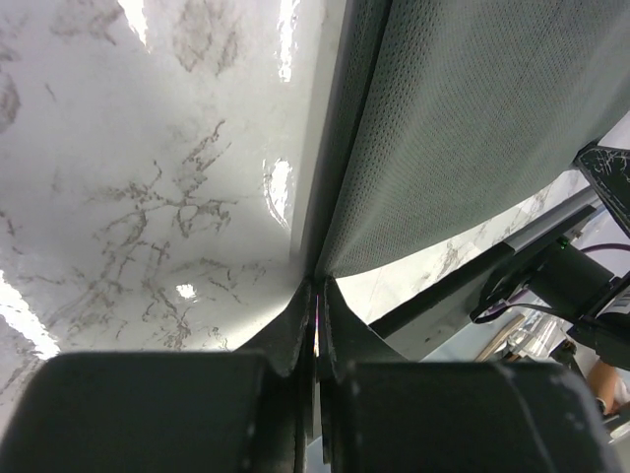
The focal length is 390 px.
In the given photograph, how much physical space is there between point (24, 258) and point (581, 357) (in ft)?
4.978

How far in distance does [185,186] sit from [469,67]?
0.097 m

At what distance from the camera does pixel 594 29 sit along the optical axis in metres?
0.160

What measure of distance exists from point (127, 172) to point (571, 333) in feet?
1.404

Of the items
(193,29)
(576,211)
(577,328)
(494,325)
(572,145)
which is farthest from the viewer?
(494,325)

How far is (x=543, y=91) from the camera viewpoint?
16.8cm

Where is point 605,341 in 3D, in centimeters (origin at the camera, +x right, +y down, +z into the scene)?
(25.4, 9.2, 34.0)

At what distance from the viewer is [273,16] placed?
7.4 cm

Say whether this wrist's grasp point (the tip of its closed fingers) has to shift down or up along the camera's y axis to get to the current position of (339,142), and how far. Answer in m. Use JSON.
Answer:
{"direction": "up", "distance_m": 0.046}

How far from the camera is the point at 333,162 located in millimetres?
113

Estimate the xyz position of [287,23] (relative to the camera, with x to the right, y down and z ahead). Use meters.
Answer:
(-0.007, -0.043, 0.076)

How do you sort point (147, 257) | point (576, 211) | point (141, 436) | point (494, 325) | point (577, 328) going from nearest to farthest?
1. point (141, 436)
2. point (147, 257)
3. point (577, 328)
4. point (576, 211)
5. point (494, 325)

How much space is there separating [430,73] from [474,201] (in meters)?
0.105

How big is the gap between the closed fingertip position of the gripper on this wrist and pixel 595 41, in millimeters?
162

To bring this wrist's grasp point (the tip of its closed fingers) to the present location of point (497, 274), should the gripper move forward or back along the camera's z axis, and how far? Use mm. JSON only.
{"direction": "forward", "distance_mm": 195}

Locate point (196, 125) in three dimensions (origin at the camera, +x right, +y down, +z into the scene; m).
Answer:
(-0.025, -0.023, 0.079)

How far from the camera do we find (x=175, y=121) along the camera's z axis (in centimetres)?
7.5

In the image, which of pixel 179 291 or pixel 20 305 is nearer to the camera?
pixel 20 305

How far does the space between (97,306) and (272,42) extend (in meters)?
0.073

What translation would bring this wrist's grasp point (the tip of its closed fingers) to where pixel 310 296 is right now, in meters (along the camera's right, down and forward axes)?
(-0.002, 0.000, -0.026)

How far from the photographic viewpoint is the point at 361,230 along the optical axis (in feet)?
0.471

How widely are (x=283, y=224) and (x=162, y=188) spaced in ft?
0.136

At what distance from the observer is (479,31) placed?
0.376 ft

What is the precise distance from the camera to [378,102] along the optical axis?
0.107m

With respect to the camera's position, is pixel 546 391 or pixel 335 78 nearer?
pixel 546 391

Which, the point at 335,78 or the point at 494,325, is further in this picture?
the point at 494,325

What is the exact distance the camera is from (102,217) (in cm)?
7.9
